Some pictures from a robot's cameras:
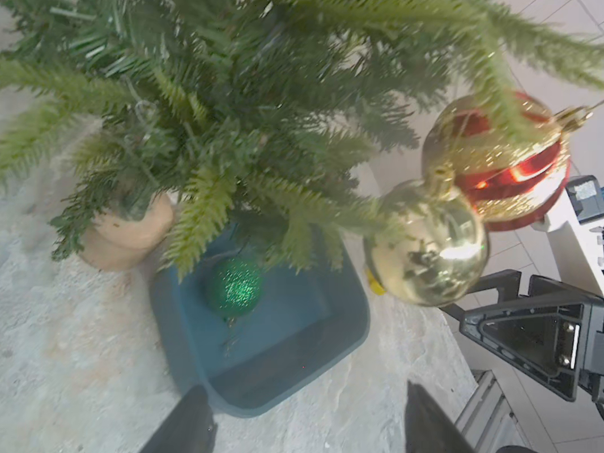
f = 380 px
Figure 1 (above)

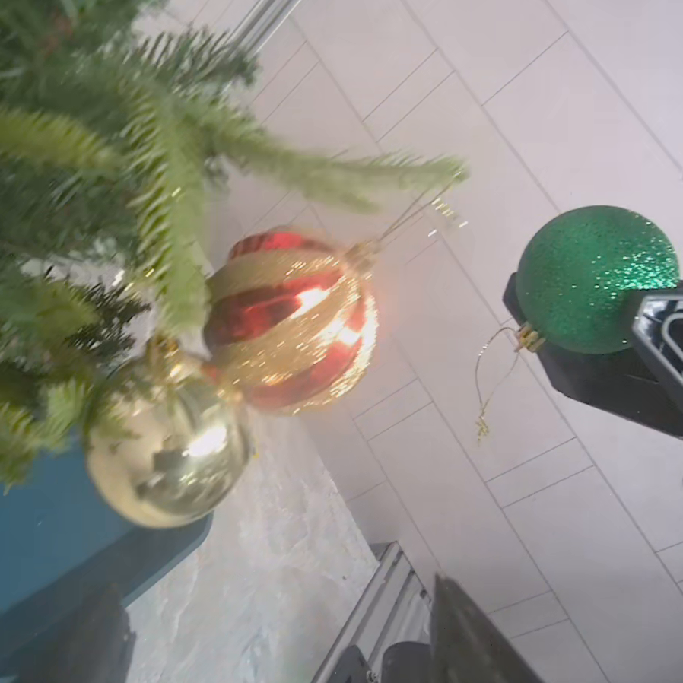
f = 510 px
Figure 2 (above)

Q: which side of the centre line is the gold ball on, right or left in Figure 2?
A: left
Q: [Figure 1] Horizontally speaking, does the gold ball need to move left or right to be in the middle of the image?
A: left
